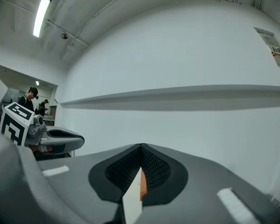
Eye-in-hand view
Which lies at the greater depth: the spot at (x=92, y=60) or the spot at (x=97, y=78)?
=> spot at (x=92, y=60)
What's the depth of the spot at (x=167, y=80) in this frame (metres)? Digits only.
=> 0.528
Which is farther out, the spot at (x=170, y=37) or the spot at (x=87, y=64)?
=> spot at (x=87, y=64)
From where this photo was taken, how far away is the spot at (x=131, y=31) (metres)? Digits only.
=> 0.819
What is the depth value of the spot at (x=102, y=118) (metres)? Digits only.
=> 1.067
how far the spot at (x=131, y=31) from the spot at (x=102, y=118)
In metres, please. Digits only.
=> 1.272
